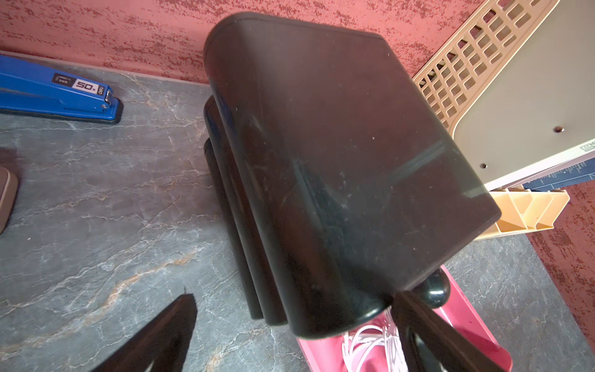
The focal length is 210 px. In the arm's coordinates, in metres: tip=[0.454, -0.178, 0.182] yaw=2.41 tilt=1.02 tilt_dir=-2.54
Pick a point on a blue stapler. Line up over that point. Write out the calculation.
Blue stapler: pixel (79, 98)
Spot straight below the gripper: (295, 302)
Offset right in the picture ≈ -0.205 m
Offset up in the picture ≈ 0.189 m
Picture right, in the arm's axes = (cos(yaw), sin(yaw)) = (cos(2.41), sin(2.41)) = (-0.744, 0.668)
Picture up, in the arm's axes = (-sin(yaw), cos(yaw)) = (-0.668, -0.744)
Move = offset right × picture right + offset up × picture up = -0.205 × (-0.744, 0.668) + 0.189 × (-0.668, -0.744) = (0.026, -0.278) m
Goal = tip + move = (0.454, -0.178) + (0.026, -0.278) = (0.480, -0.456) m
Distance to move = √(0.026² + (-0.278)²) = 0.279 m
Lined up to begin with (within 0.02 m)? 0.279 ≥ 0.02, so no
